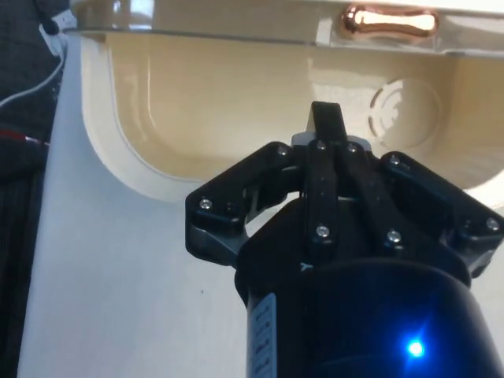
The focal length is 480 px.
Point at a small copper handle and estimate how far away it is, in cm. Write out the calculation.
Location: (412, 25)
Opposite edges: (341, 21), (438, 27)
Span in the image = √((438 − 341)² + (27 − 21)²) = 97 px
Physical span ≈ 4.5 cm
Depth = focal length × physical span / span in the image = 480 × 4.5 / 97 = 22.3 cm
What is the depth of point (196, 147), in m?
0.487
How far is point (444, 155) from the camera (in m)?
0.466
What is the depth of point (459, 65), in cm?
46.5
